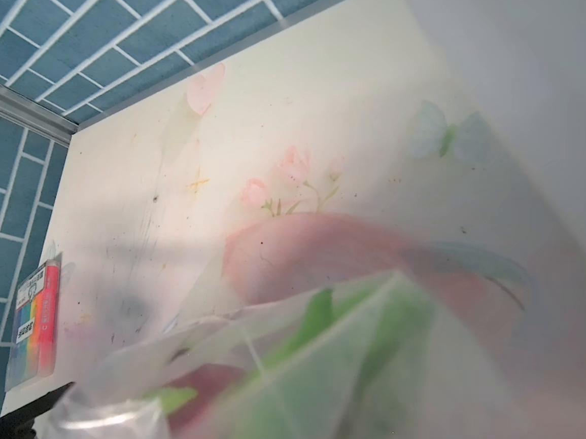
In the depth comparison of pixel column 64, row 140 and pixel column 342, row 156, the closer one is pixel column 342, row 156.
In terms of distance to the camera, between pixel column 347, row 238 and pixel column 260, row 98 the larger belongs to pixel column 260, row 98.
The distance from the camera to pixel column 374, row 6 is 249 mm.
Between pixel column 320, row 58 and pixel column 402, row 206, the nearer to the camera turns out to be pixel column 402, row 206.
